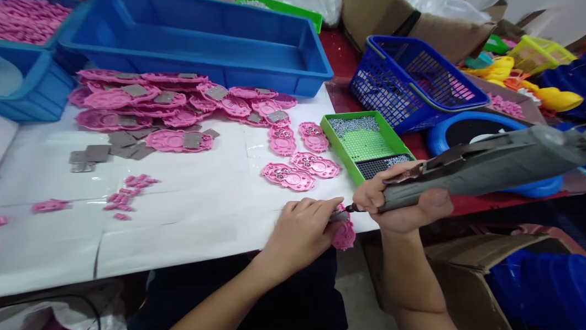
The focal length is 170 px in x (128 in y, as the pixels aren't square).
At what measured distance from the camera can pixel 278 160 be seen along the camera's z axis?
0.328 metres

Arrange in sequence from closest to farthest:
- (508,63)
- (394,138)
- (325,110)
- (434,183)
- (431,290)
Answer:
(434,183), (431,290), (394,138), (325,110), (508,63)

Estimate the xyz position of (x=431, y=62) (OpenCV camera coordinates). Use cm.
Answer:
(32.5, -31.3, 42.2)

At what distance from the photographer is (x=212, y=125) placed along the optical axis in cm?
34.9

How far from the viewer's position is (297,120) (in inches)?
15.83

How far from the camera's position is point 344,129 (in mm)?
390

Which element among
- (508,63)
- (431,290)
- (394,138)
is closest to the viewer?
(431,290)

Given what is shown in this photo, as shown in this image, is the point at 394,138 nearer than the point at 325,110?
Yes

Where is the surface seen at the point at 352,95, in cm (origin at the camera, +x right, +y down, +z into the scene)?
(16.1, -24.0, 48.3)

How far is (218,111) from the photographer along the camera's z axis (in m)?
0.363

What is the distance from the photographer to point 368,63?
0.404 m

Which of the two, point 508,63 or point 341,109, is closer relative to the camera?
point 341,109

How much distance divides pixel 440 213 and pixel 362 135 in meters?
0.302

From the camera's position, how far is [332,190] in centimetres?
31.2

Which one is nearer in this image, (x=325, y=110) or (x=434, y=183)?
(x=434, y=183)

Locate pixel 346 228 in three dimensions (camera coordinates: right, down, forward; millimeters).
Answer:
(91, 142, 278)

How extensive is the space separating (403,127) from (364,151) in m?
0.118

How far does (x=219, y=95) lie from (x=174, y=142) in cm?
13.7

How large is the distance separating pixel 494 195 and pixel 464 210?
0.122 m

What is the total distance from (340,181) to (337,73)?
436 millimetres

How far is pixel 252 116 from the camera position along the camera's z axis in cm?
36.3

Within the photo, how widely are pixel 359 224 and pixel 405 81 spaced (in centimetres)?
35.2

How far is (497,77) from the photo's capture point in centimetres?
61.4
